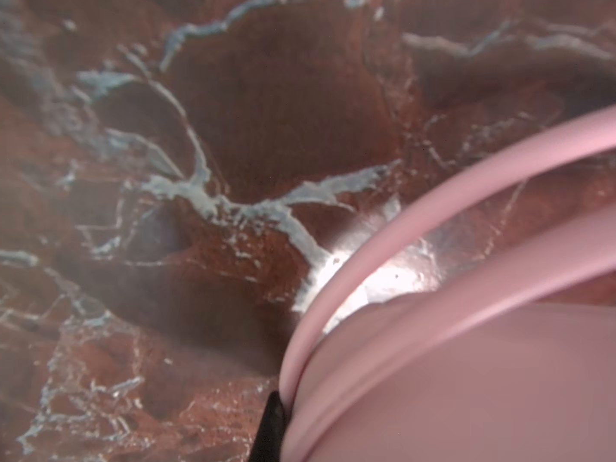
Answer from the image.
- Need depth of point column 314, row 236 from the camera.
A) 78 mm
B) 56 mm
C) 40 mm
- A)
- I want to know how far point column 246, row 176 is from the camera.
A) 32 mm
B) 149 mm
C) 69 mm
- C)
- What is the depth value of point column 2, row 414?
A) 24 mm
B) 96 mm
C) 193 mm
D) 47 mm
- B)
